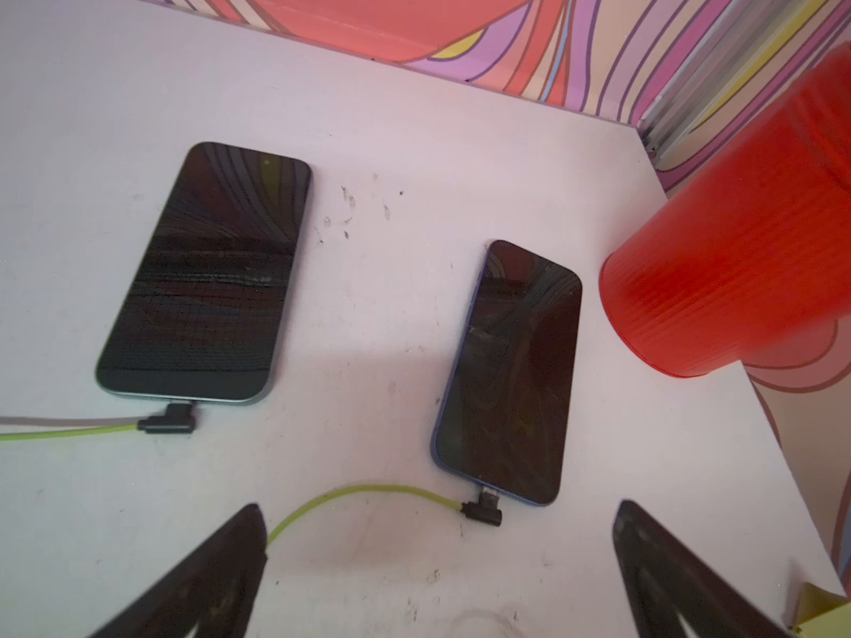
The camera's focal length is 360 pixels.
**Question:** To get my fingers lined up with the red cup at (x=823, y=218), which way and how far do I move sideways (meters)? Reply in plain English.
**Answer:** The lateral move that lines the hand up with the red cup at (x=823, y=218) is 0.164 meters right.

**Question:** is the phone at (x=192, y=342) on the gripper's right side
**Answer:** No

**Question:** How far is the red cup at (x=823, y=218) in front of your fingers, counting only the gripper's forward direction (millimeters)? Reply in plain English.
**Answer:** Only counting the approach direction, the red cup at (x=823, y=218) is forward of the fingertip plane by 95 millimeters.

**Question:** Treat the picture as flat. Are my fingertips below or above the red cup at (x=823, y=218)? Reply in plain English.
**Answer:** In the picture, the fingertips are below the red cup at (x=823, y=218).

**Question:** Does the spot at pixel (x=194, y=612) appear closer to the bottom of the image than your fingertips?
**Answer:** Yes.

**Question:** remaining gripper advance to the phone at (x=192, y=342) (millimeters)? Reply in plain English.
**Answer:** The approach-axis offset between the TCP and the phone at (x=192, y=342) is 84 millimeters.

